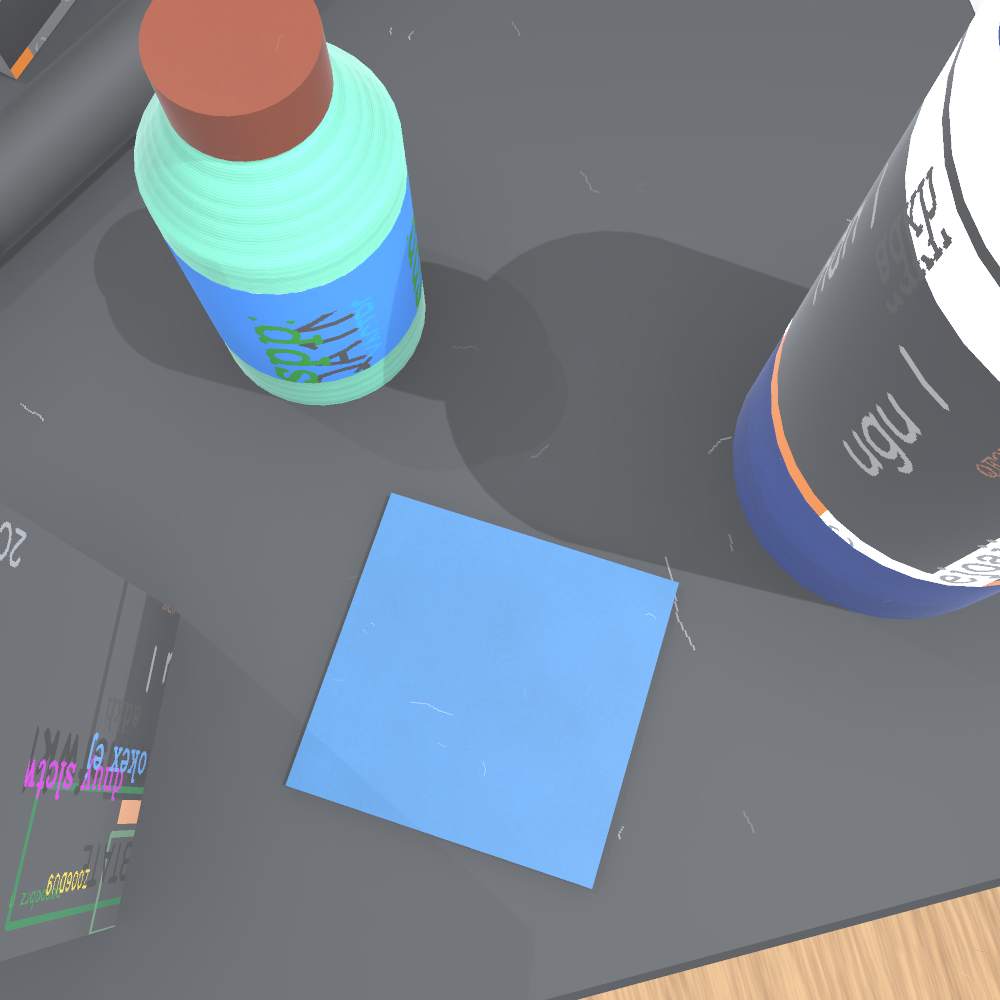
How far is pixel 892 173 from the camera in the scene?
16.6cm

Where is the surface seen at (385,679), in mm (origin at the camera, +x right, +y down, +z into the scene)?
(-26, 41, 254)

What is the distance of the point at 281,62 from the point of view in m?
0.18

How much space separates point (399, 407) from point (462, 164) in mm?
69

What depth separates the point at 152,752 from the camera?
0.831ft

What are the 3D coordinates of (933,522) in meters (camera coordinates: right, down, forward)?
(0.076, 0.004, 0.195)

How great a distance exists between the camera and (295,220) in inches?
7.92

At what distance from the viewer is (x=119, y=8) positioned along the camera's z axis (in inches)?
10.96

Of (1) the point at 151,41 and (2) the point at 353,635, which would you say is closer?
(1) the point at 151,41

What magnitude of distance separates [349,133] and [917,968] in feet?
3.12

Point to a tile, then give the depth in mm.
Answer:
[486,689], 254 mm

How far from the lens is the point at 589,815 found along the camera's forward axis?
9.71 inches

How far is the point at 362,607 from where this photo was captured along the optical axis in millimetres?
259

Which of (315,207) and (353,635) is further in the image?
(353,635)

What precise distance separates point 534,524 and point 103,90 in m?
0.15

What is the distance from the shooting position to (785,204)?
291 mm

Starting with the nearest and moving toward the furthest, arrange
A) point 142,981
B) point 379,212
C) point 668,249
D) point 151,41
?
point 151,41 < point 379,212 < point 142,981 < point 668,249

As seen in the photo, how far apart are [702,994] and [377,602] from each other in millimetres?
804
